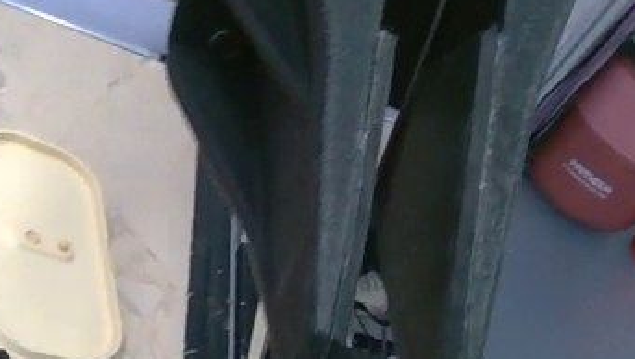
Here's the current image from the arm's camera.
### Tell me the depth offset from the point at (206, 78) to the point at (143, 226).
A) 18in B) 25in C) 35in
A

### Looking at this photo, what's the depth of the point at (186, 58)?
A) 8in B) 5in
B

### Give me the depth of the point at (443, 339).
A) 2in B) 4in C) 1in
B

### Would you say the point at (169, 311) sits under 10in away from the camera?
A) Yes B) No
B

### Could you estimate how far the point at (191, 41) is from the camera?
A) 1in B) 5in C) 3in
B

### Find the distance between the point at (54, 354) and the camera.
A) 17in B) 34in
A

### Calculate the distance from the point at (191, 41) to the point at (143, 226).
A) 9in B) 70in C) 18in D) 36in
C

